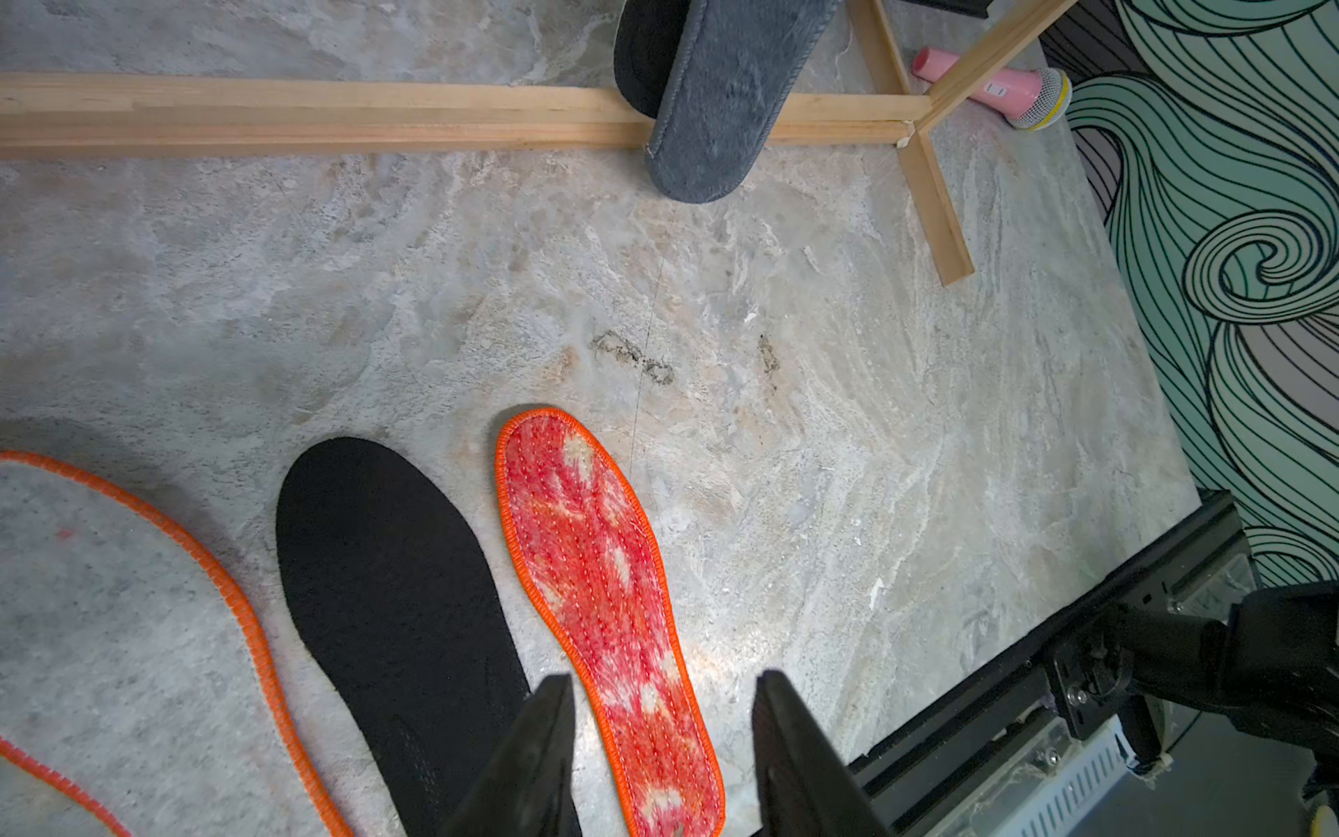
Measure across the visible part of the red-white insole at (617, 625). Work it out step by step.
Actual size: about 6.2 cm
Endpoints: (563, 648), (670, 604)
Apparent size = sqrt((670 - 563)^2 + (648 - 604)^2) = 116 px
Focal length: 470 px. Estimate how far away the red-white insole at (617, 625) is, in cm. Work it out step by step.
Distance = focal length * actual size / apparent size = 470 * 6.2 / 116 = 25.1 cm
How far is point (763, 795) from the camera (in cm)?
8.6
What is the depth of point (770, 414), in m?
0.326
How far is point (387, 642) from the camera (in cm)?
21.7
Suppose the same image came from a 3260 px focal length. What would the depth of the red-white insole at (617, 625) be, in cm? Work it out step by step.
Distance = focal length * actual size / apparent size = 3260 * 6.2 / 116 = 174.2 cm
